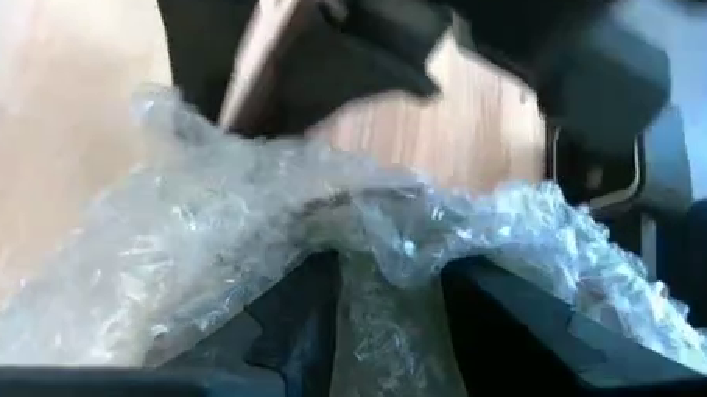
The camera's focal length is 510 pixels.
Measured from the camera, the closer of pixel <42, 126> and pixel <273, 333> is pixel <273, 333>.
Looking at pixel <334, 100> and pixel <22, 218>, what sits nearer the lens is pixel <334, 100>.
The camera sees pixel <268, 295> at a depth of 3.2 inches.
Checking pixel <368, 94> against pixel <647, 139>, the one with less depth is pixel <368, 94>.
